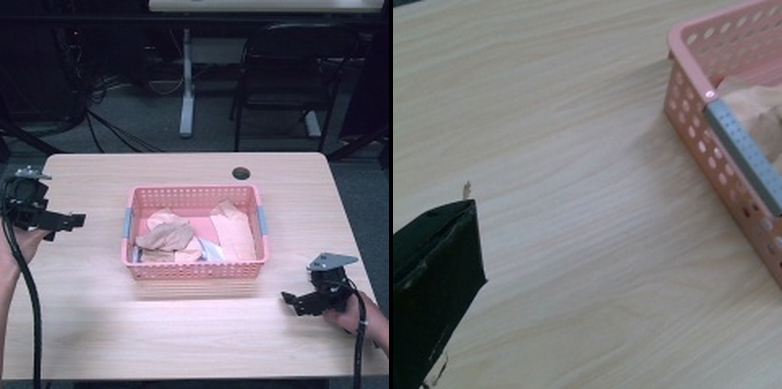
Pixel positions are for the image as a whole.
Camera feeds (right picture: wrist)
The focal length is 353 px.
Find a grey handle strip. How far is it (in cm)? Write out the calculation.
Location: (750, 161)
Edge pixels: (736, 166), (760, 149)
Size in pixels = sqrt((760 - 736)^2 + (166 - 149)^2) = 29 px
True size: about 1.6 cm
Depth = focal length * true size / size in pixels = 353 * 1.6 / 29 = 19.5 cm
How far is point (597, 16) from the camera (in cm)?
35.5
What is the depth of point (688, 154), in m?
0.297
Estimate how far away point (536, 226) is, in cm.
26.5
